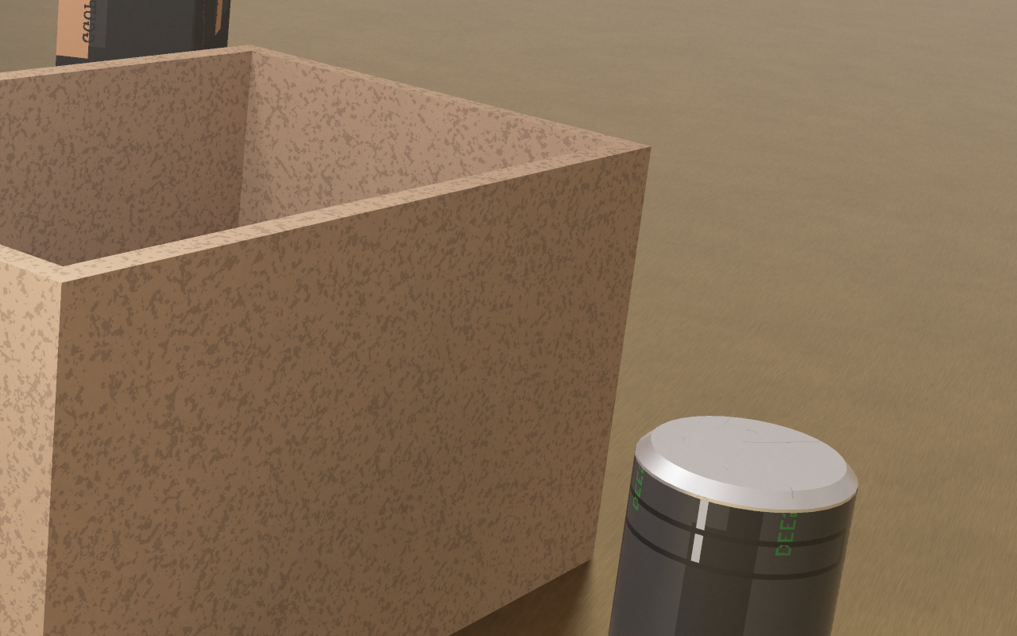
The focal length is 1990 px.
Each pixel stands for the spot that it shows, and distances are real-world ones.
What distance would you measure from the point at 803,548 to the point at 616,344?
8.50 inches

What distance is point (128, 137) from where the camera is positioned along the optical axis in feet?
2.58

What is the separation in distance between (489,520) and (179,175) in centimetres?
20.9

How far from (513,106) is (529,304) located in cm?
96.2

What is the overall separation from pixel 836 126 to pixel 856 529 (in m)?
0.93

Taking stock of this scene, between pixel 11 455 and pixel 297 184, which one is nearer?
pixel 11 455

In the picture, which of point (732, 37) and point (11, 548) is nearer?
point (11, 548)

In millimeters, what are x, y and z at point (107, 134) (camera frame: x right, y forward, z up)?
(-157, 778, 72)

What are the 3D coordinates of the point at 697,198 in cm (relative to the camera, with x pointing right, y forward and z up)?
(13.4, 141.5, 8.5)

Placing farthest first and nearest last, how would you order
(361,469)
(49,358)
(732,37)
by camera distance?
(732,37)
(361,469)
(49,358)

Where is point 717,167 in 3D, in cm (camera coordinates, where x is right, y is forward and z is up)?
(16.0, 152.1, 11.5)

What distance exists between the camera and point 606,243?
73.9 centimetres

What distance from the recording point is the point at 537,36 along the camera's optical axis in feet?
6.59

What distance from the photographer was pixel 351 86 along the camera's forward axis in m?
0.81

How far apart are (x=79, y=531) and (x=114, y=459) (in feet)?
0.07

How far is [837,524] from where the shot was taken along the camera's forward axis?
56.9cm

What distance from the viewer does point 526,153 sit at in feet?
2.52

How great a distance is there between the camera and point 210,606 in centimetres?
59.4

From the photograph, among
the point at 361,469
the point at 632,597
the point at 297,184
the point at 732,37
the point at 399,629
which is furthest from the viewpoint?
the point at 732,37

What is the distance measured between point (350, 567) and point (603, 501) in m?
0.23

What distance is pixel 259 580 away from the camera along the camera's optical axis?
0.61 m

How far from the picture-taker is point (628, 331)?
1093mm
